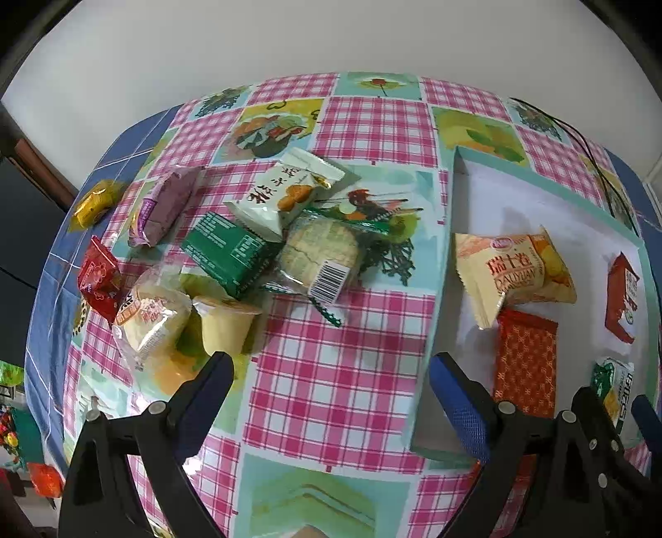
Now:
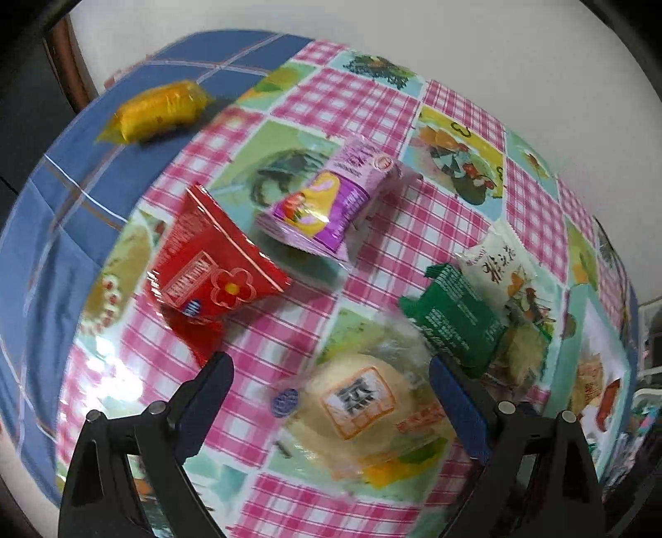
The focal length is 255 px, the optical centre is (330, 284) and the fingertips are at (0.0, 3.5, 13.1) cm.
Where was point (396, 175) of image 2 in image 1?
[176, 177]
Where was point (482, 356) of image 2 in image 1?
[234, 270]
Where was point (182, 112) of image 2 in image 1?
[103, 200]
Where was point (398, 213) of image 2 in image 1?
[204, 198]
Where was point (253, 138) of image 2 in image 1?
[137, 198]
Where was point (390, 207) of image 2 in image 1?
[199, 197]
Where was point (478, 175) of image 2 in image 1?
[282, 131]
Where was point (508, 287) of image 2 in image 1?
[280, 200]
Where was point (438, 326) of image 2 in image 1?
[191, 256]
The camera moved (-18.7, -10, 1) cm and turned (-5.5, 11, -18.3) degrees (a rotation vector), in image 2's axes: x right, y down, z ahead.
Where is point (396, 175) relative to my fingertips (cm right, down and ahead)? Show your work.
Match in image 1: (176, 177)
Lens distortion: too large to triangulate
Depth ≈ 15.1 cm
Right of the camera ≈ 4.3 cm
Down from the camera ≈ -7.1 cm
From the fingertips = (right, down, depth) - fingertips = (4.3, -7.1, 15.1) - (0.0, 3.5, 13.1) = (4.3, -10.6, 2.0) cm
Between the fingers? no
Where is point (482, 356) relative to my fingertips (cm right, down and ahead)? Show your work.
Match in image 1: (234, 270)
Lens distortion: too large to triangulate
Depth ≈ 14.1 cm
Right of the camera ≈ 10.0 cm
Down from the camera ≈ 4.7 cm
From the fingertips = (right, down, depth) - fingertips = (10.0, 4.7, 14.1) - (0.0, 3.5, 13.1) = (10.0, 1.2, 1.0) cm
Between the fingers? no
